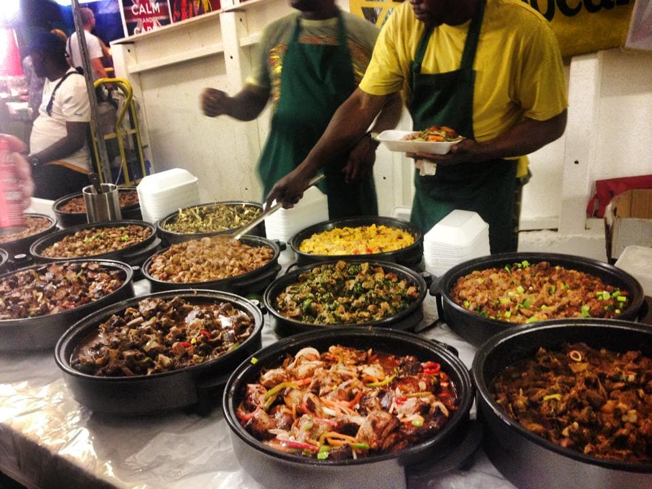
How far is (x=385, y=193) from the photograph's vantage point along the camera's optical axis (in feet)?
11.5

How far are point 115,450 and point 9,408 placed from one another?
509mm

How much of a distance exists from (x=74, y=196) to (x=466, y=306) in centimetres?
325

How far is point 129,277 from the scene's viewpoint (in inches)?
87.6

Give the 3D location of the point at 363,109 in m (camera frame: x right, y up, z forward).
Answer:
(0.21, 0.74, 2.85)

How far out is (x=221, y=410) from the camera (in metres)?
1.52

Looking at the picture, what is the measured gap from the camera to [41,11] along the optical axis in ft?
13.1

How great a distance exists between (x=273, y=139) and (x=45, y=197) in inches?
106

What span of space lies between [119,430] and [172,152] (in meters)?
3.66

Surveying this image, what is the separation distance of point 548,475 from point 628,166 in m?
2.65

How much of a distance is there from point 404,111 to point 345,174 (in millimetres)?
549

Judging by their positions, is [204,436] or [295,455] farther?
[204,436]

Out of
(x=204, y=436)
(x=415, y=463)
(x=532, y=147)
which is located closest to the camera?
(x=415, y=463)

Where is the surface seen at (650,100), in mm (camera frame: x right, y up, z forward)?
(1836, 813, 2936)

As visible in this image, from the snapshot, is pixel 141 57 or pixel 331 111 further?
pixel 141 57

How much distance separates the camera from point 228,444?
1.39m

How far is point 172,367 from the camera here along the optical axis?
1521mm

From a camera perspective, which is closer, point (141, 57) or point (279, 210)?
point (279, 210)

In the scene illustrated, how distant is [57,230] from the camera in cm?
325

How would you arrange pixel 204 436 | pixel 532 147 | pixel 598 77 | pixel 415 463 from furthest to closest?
pixel 598 77 > pixel 532 147 > pixel 204 436 > pixel 415 463

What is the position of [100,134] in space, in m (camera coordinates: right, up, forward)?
(-1.64, 0.80, 3.77)

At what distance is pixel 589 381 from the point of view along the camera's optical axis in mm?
1300

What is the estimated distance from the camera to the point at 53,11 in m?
4.02
